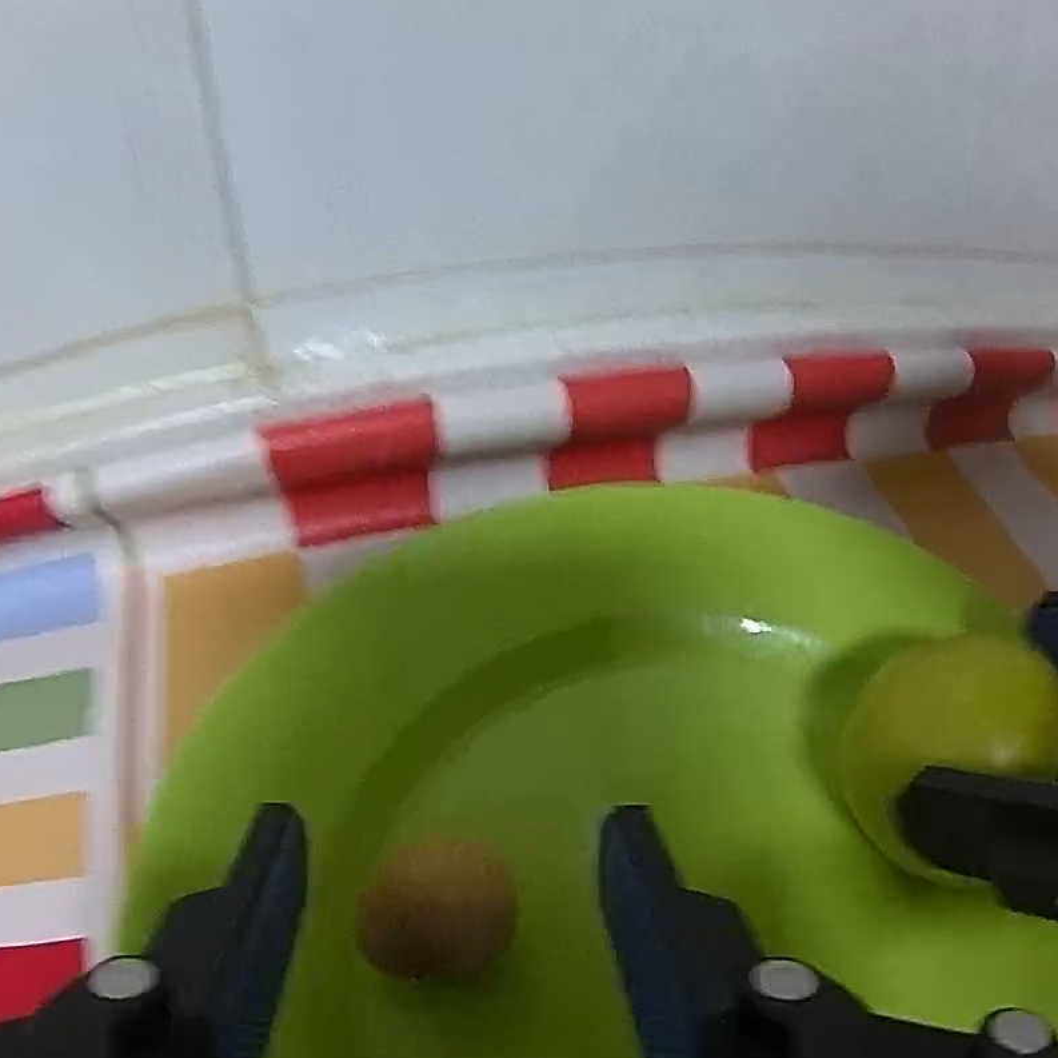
Should the green apple be slid right or left to be centred horizontally, assuming the camera doesn't move?
A) left
B) right
A
Getting the small brown kiwi to the green apple means moving it which way on screen, right or left?
A) right
B) left
A
Picture-wise, is the green apple up or down from the small brown kiwi?
A) down
B) up
B
Quick check: is the small brown kiwi narrow enough for fingers that open to 1.4 centimetres?
A) Yes
B) No
B
